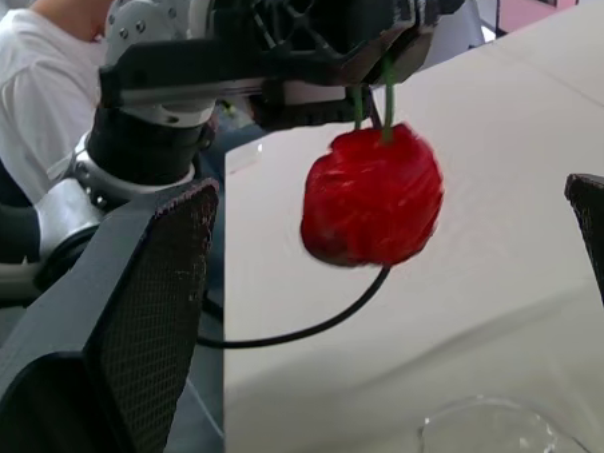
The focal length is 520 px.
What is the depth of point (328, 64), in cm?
10.4
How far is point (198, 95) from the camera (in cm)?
15.1
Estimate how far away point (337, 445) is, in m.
0.301
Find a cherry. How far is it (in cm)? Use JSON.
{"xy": [373, 195], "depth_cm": 11.4}
